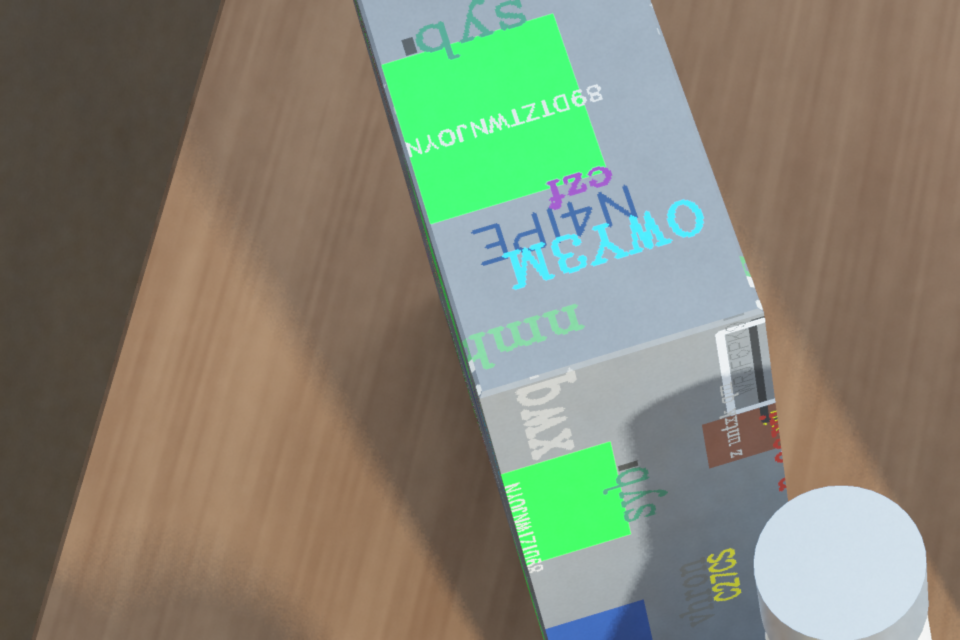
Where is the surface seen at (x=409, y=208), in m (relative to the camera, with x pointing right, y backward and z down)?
(-0.019, -0.925, -0.030)

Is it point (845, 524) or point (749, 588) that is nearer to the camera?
point (845, 524)

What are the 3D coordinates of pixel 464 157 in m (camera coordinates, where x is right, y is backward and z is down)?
(-0.003, -0.654, -0.031)

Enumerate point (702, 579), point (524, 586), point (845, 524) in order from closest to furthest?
point (845, 524) → point (702, 579) → point (524, 586)

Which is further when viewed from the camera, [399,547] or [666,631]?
[399,547]

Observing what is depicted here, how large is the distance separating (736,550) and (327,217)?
25.0 cm

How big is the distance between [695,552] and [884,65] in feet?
0.852

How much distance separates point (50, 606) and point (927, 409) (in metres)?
0.229

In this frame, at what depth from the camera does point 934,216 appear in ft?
2.960

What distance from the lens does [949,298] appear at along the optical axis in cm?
88.9

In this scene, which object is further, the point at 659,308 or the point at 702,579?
the point at 702,579

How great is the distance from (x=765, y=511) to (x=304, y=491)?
0.216 meters

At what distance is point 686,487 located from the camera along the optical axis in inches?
26.74

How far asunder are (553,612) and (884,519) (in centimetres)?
12.1

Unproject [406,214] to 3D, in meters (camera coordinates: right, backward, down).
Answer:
(-0.020, -0.924, -0.028)

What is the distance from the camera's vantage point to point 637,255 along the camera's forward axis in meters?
0.638

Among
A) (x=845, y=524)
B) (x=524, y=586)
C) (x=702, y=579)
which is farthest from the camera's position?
(x=524, y=586)

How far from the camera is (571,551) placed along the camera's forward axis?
0.689 m

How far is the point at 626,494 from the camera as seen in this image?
0.675 m

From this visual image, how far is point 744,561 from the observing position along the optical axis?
28.09 inches

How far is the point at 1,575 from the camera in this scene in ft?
4.023

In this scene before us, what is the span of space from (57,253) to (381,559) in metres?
0.399

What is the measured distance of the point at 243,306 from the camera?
917 mm
